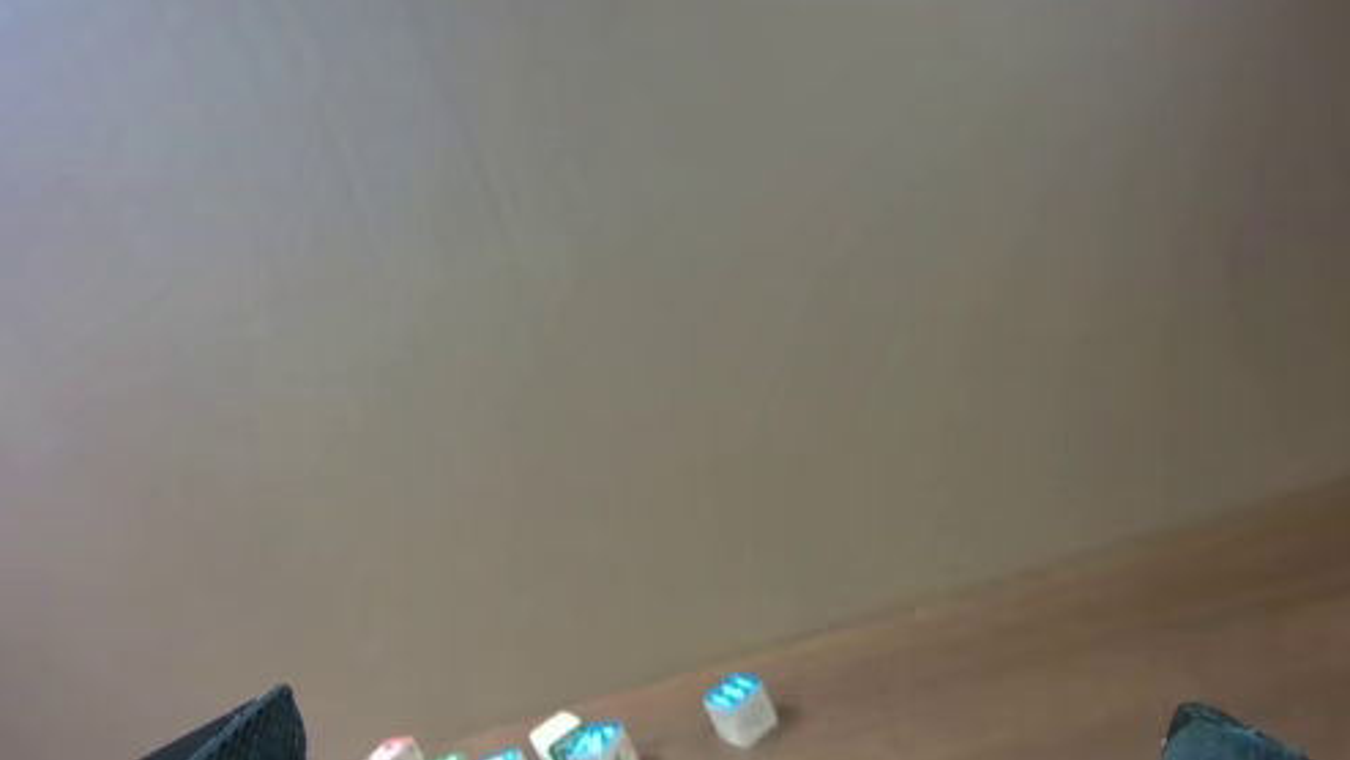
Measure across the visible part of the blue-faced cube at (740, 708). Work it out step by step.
Actual size: about 4.1 cm
Opposite edges: (726, 679), (756, 740)
Apparent size = sqrt((756 - 726)^2 + (740 - 679)^2) = 68 px
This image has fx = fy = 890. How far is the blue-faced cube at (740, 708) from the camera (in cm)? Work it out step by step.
Distance = focal length * actual size / apparent size = 890 * 4.1 / 68 = 53.7 cm
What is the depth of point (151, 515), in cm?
70.7
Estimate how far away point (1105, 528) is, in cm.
61.2
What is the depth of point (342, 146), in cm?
60.4
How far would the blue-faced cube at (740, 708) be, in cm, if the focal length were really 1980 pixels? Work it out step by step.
Distance = focal length * actual size / apparent size = 1980 * 4.1 / 68 = 119.4 cm
